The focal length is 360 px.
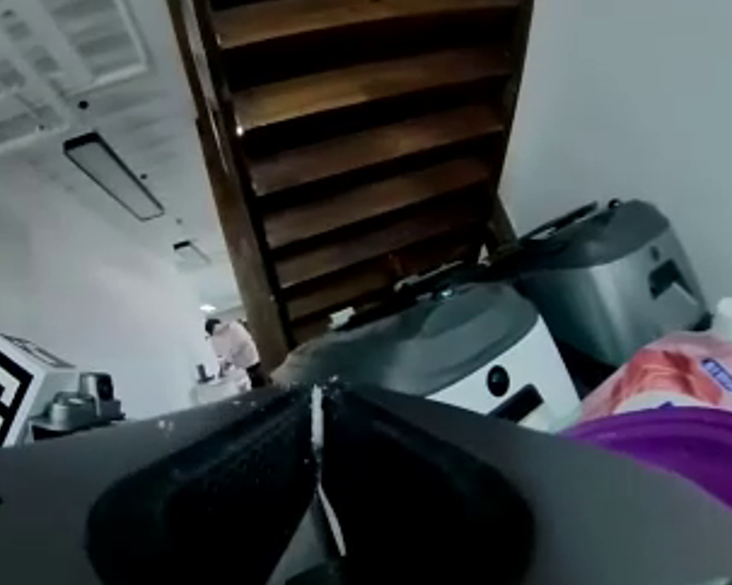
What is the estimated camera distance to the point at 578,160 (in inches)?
52.91

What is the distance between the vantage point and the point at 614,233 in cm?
91.7

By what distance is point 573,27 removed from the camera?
1038mm

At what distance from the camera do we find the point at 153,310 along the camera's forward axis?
3495 mm

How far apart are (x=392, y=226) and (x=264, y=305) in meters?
0.75

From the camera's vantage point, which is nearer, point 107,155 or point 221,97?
point 221,97

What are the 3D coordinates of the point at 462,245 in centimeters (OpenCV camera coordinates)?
(58.0, -26.8, 216.2)

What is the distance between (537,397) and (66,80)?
1888mm

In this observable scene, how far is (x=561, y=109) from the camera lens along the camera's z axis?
1285 mm

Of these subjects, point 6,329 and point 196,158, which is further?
point 196,158

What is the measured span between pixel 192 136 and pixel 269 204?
4.535 feet

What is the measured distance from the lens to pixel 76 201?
89.66 inches

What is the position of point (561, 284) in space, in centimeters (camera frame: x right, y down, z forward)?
(54.6, -0.7, 98.6)

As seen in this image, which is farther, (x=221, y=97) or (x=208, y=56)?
(x=221, y=97)

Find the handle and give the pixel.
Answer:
[332, 523]

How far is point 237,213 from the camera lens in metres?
1.69

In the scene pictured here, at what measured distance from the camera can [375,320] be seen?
2.569 ft

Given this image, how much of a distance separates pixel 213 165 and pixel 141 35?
74.8 cm
